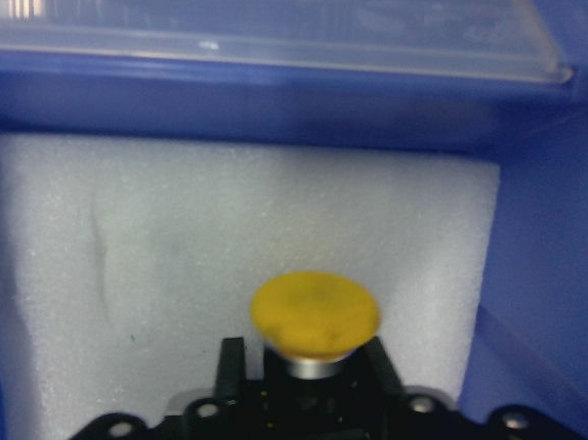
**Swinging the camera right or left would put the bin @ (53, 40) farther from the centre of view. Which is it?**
right

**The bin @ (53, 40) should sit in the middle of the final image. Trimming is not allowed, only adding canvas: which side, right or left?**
left

